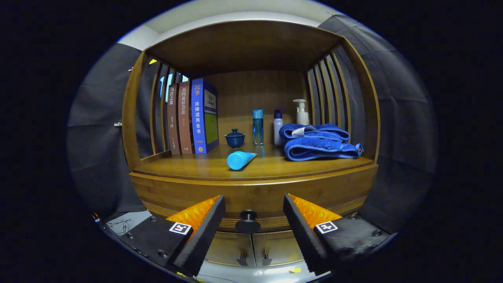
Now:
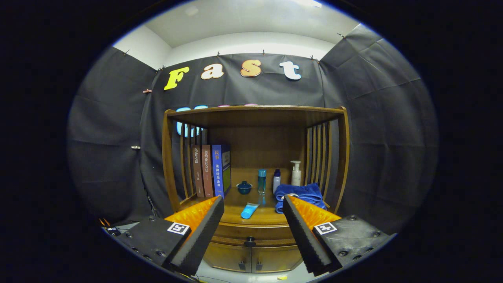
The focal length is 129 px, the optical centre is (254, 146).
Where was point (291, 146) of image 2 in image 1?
[291, 89]
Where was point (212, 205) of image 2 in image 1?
on the gripper
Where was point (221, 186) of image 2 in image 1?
[203, 133]
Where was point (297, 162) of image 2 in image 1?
[301, 101]
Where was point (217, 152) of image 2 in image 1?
[197, 87]
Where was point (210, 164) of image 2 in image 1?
[187, 103]
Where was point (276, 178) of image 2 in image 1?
[276, 121]
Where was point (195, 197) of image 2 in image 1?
[168, 154]
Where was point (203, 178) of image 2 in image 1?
[179, 124]
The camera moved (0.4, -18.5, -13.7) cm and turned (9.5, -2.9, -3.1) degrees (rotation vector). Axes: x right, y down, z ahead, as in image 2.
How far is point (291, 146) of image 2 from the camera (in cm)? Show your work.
Same point in image 1: (291, 89)
Lens distortion: too large to triangulate
Depth ≈ 65.7 cm
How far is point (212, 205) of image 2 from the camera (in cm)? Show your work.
Same point in image 1: it moves with the camera, so can't triangulate
Depth ≈ 11.4 cm
